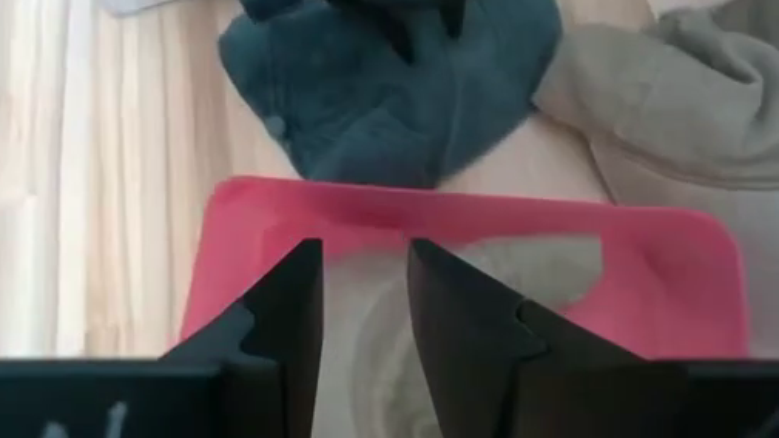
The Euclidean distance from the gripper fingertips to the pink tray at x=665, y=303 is 23 cm.
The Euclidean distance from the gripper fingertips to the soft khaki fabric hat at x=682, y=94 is 22 cm.
